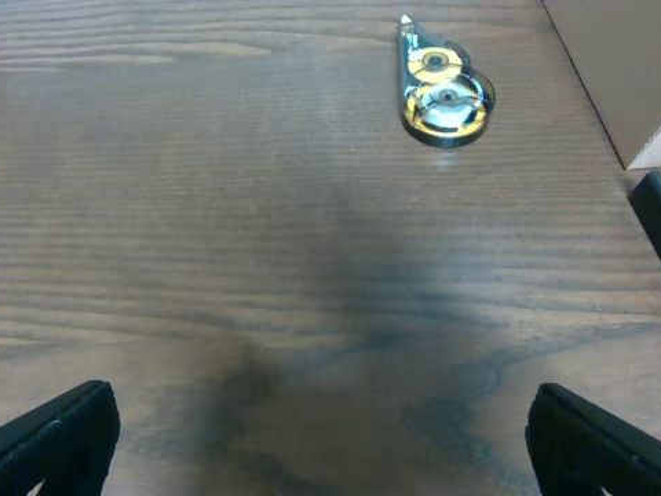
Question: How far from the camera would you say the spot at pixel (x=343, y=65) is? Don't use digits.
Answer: Twenty-six centimetres

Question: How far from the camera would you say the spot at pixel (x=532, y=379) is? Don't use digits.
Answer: Seventeen centimetres

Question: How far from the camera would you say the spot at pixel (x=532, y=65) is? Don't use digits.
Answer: Twenty-five centimetres

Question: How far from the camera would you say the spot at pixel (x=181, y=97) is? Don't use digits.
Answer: Twenty-six centimetres

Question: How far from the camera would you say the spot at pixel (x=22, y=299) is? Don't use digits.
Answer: Twenty centimetres

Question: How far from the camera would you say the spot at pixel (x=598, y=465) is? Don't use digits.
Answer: Seven centimetres

